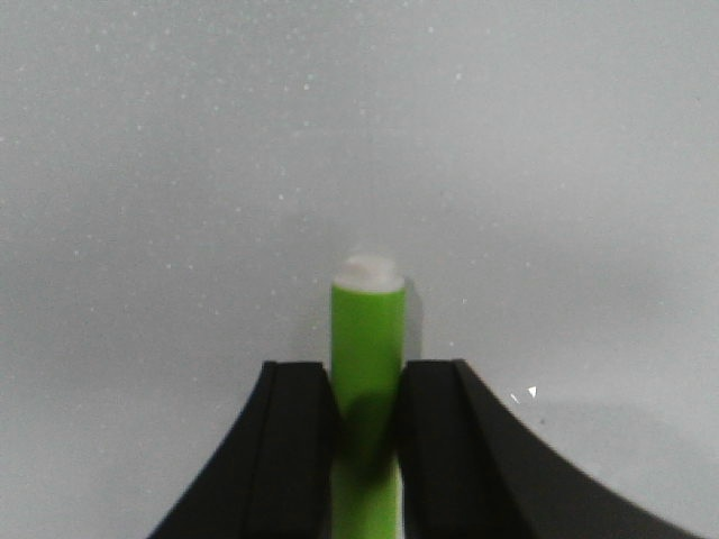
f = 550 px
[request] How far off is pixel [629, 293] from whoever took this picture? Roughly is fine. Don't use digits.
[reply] twelve centimetres
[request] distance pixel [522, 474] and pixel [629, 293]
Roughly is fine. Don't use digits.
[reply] six centimetres
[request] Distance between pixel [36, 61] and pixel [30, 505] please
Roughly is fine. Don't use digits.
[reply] ten centimetres
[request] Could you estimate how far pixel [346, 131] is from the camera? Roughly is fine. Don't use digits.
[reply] twelve centimetres
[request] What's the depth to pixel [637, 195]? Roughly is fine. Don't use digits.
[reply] twelve centimetres
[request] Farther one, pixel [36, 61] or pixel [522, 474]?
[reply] pixel [36, 61]
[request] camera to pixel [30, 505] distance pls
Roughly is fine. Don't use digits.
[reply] thirteen centimetres
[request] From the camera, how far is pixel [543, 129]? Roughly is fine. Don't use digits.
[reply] eleven centimetres
